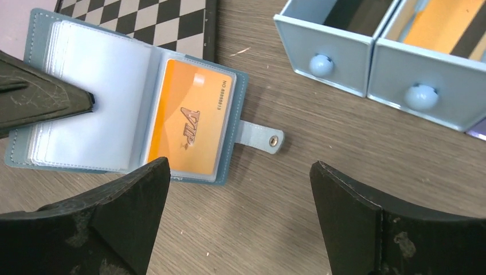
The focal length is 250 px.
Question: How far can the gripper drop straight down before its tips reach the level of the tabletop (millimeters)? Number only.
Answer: 84

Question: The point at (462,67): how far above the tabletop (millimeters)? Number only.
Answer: 75

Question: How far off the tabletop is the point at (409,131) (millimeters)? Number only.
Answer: 0

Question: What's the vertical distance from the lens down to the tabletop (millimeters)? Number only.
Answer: 221

